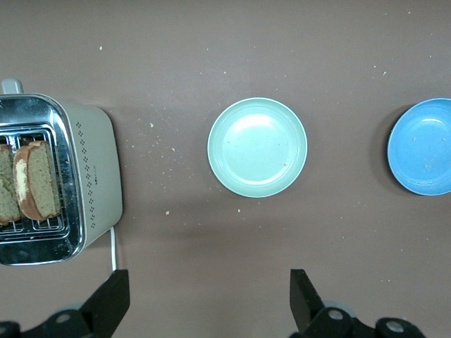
Question: If this photo were flipped top to bottom, which half would the toaster appear in, left or right?
Answer: Left.

Question: One statement says the toaster is right of the image centre; another says it is left. Which should be rejected, the first or the second?
Answer: The first.

